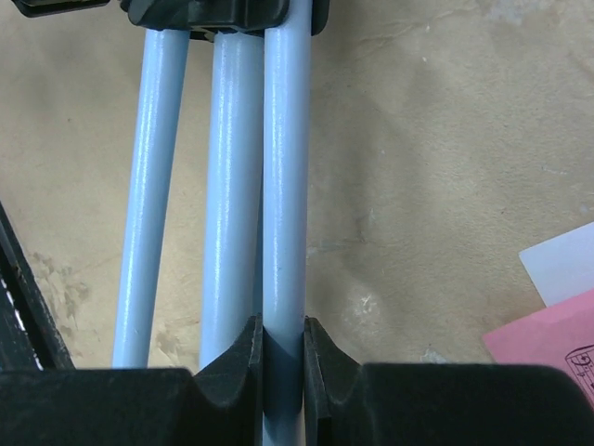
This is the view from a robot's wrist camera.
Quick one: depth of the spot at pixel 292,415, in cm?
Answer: 12.1cm
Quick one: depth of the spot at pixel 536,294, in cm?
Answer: 15.3cm
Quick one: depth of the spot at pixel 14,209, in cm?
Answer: 33.1cm
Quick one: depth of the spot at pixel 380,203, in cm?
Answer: 18.0cm
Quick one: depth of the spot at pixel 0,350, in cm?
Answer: 35.1cm
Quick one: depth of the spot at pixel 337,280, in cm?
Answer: 19.3cm
